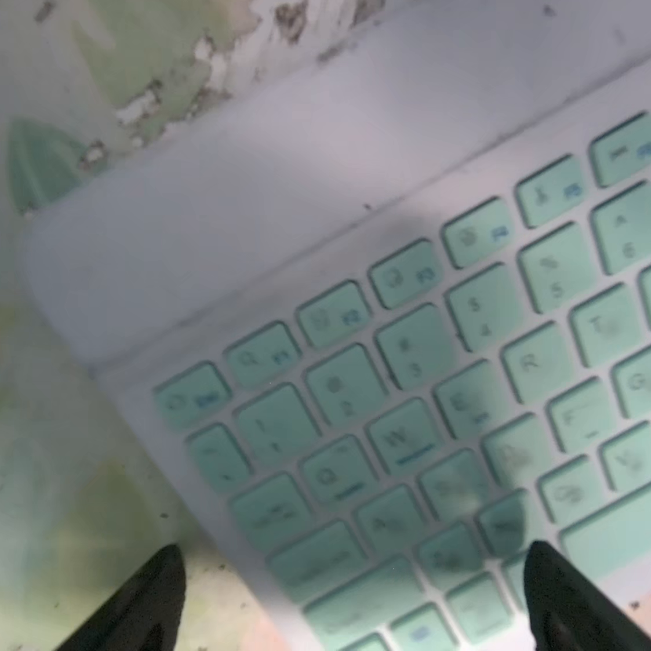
### The green keypad located at x=484, y=304: how wide?
1.5 centimetres.

